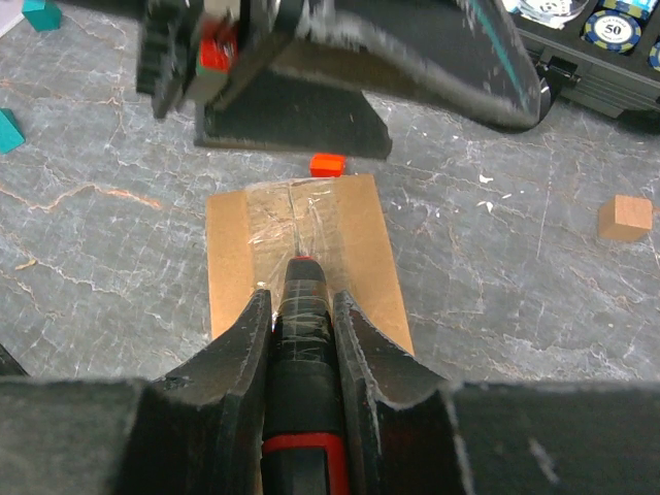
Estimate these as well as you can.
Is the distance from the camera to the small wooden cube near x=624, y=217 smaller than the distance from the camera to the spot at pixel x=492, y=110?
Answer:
No
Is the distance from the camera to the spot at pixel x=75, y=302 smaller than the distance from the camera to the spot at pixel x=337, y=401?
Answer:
No
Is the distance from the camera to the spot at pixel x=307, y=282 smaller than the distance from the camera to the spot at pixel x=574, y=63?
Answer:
Yes
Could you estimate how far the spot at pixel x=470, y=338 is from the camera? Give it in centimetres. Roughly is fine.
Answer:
Roughly 33 centimetres
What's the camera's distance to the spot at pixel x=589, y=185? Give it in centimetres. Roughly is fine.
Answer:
Roughly 37 centimetres
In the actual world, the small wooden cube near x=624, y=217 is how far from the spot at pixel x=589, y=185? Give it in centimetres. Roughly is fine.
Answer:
Roughly 5 centimetres
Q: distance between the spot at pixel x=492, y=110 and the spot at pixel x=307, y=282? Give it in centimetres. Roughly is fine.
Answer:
Roughly 7 centimetres
